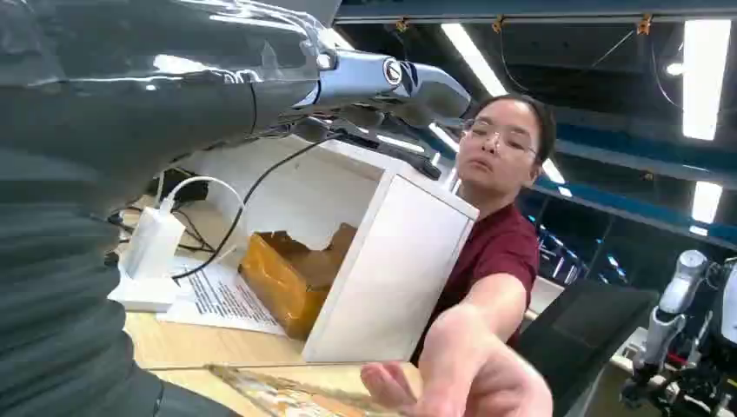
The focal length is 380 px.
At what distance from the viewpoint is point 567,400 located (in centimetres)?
70.2

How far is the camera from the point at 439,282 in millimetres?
563

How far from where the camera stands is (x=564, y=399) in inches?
27.62

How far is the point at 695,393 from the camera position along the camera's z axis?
1.954 metres
